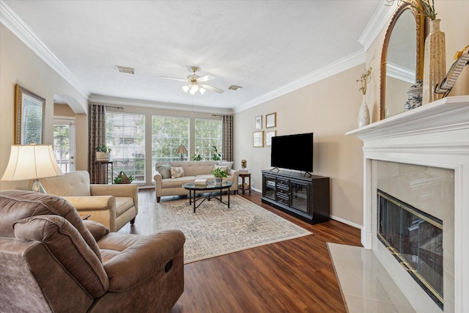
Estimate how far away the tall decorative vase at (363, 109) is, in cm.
221.3
